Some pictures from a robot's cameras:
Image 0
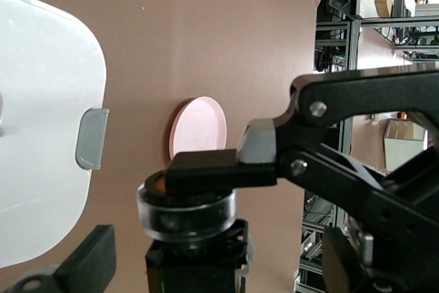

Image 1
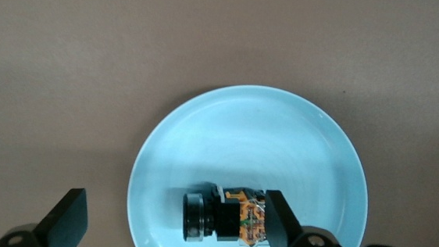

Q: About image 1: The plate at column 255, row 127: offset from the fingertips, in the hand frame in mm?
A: right 59 mm; up 27 mm; forward 83 mm
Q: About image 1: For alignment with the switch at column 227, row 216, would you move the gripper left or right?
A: right
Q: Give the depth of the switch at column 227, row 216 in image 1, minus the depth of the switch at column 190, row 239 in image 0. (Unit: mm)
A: 75 mm
